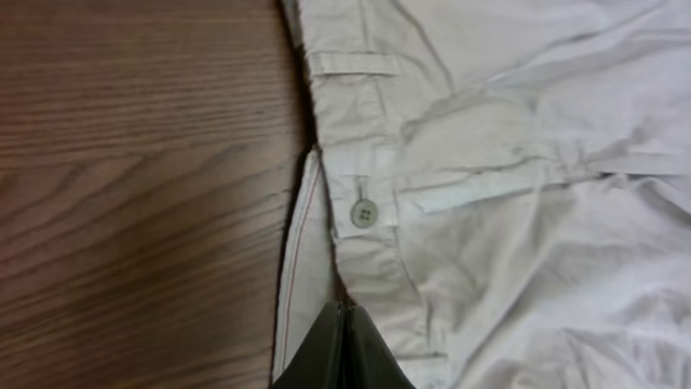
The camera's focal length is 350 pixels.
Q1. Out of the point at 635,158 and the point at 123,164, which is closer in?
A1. The point at 123,164.

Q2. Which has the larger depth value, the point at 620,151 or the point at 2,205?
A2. The point at 620,151.

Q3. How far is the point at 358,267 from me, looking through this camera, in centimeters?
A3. 22.4 centimeters.

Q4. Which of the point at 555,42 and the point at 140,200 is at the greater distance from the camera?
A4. The point at 555,42.

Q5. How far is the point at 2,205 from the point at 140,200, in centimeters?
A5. 6.3 centimeters.

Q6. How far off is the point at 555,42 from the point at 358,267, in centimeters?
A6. 24.8 centimeters.

